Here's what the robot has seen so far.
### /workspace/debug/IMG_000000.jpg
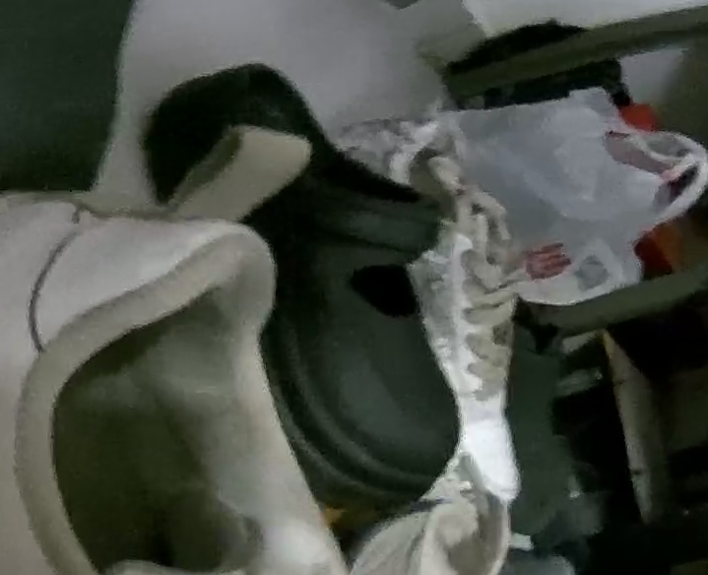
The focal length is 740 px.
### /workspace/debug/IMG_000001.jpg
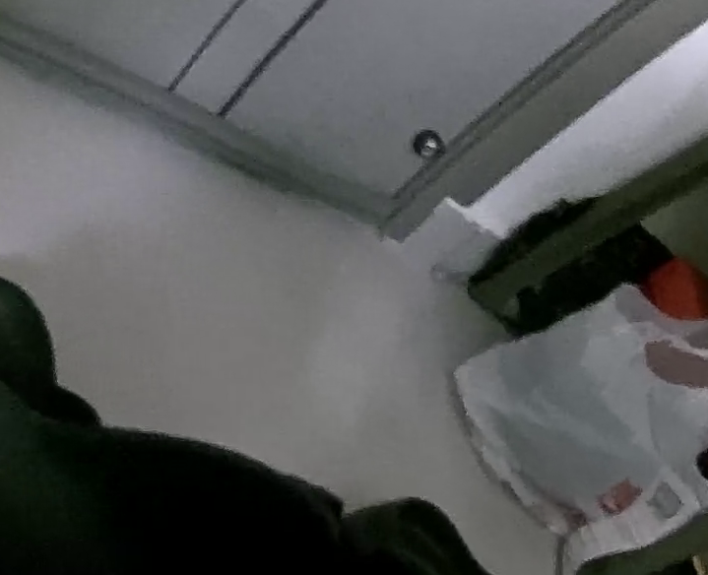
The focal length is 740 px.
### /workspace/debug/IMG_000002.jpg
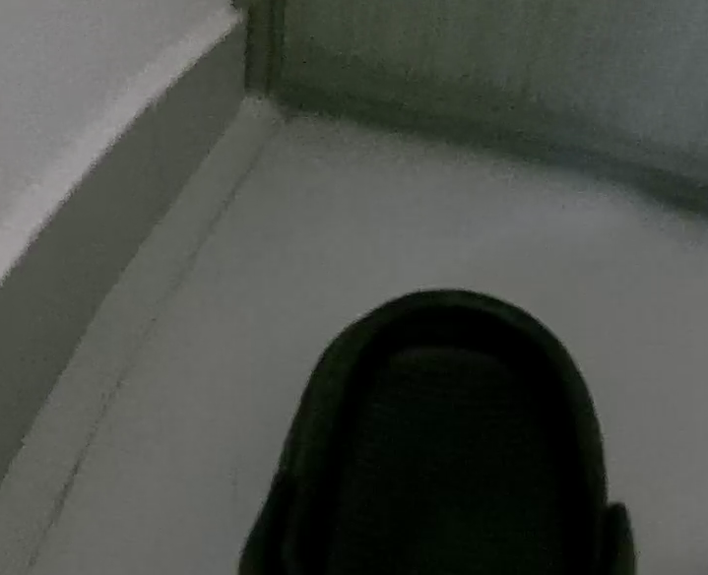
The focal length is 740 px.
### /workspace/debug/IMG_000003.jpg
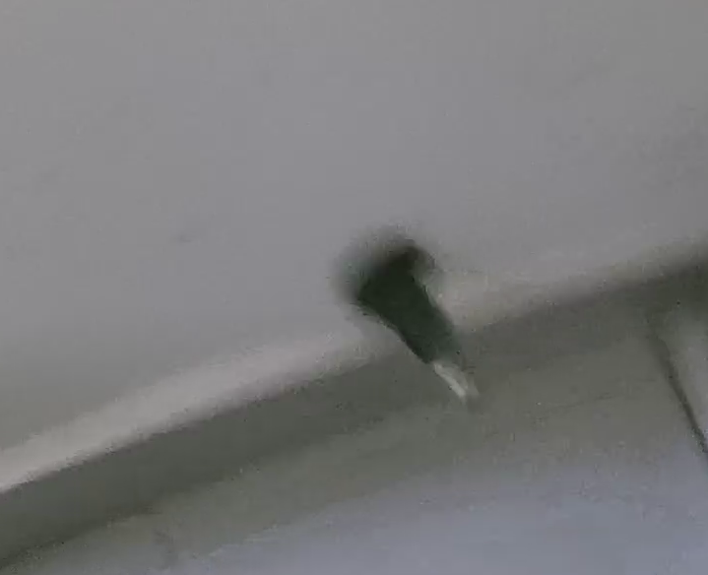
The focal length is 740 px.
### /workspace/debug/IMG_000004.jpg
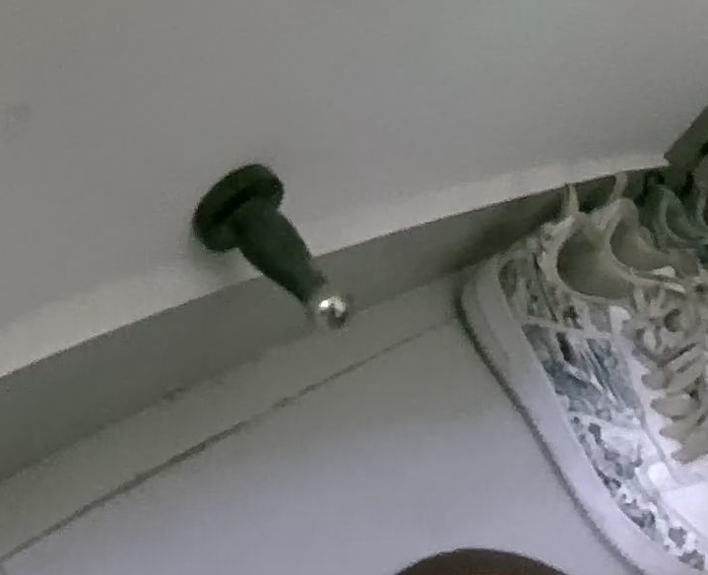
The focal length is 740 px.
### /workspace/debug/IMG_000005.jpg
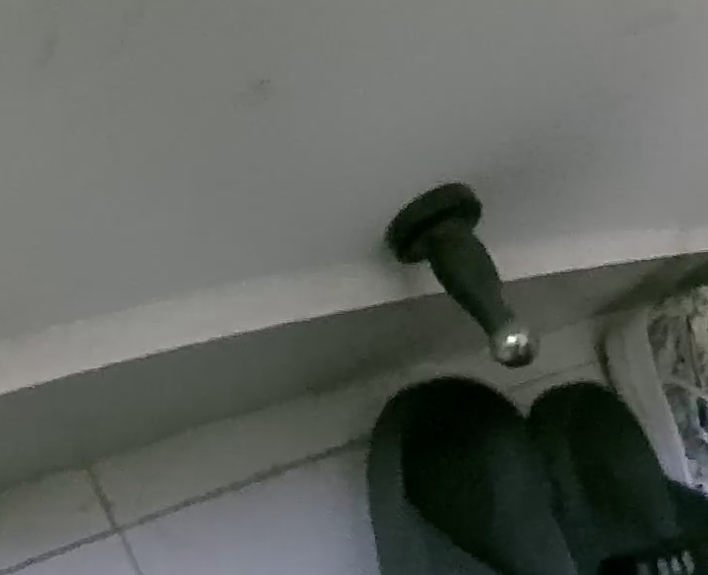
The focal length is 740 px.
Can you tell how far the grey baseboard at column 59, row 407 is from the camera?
23.7 centimetres

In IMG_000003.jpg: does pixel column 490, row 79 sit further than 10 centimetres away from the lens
yes

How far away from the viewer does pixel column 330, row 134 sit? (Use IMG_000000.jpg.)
56.3 centimetres

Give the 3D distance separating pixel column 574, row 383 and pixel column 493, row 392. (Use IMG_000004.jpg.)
5.8 centimetres

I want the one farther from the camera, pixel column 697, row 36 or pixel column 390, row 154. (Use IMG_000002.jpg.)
pixel column 390, row 154

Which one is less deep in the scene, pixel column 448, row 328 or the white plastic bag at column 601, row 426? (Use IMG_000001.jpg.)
the white plastic bag at column 601, row 426

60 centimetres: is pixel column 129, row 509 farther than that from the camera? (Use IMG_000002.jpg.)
no

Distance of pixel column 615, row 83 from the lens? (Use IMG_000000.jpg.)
82.3 centimetres

